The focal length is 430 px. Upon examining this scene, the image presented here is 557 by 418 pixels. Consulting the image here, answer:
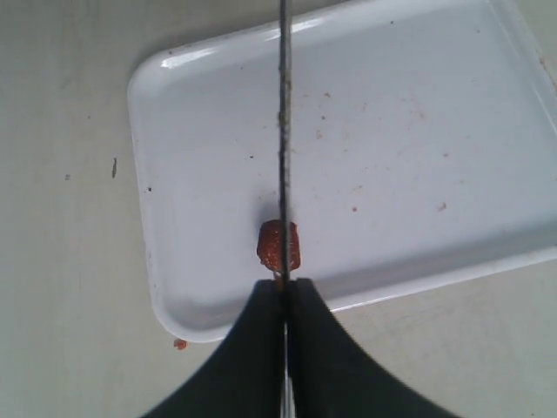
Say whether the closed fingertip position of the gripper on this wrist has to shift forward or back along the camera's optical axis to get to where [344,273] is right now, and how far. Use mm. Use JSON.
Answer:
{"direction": "forward", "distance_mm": 127}

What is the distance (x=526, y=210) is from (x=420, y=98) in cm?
9.2

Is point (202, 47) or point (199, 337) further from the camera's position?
point (202, 47)

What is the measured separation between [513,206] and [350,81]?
4.99 inches

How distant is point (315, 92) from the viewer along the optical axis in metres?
0.289

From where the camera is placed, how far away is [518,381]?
221mm

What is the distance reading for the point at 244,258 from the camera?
10.11 inches

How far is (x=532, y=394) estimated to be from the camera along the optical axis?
0.715ft

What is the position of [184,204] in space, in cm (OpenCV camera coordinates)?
(-5.9, 0.8, 27.3)

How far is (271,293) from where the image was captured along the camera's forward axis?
10.6cm

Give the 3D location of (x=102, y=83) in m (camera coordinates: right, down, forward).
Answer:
(-0.127, -0.079, 0.315)

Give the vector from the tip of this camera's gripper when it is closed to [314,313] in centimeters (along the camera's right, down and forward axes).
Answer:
(0.7, -0.7, -2.5)

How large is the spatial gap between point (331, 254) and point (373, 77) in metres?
0.123

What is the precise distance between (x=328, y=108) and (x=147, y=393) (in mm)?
202

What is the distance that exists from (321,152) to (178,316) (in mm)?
131

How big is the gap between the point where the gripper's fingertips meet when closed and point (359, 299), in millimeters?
125

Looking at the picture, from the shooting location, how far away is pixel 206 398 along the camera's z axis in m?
0.066

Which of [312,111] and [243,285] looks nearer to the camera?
[243,285]

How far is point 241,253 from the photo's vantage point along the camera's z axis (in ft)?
0.847

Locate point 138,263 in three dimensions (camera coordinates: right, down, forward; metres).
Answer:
(-0.085, 0.044, 0.265)

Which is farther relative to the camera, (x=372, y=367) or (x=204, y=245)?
(x=204, y=245)

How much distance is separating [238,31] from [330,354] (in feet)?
0.889

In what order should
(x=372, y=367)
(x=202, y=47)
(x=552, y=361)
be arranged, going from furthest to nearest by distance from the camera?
(x=202, y=47), (x=552, y=361), (x=372, y=367)

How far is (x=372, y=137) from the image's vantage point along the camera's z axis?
0.274 m

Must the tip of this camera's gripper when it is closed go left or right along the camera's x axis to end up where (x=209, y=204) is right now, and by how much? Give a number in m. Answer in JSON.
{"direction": "left", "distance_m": 0.044}

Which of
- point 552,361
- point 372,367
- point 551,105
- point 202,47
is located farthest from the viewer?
point 202,47

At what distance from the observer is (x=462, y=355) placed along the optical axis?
228mm
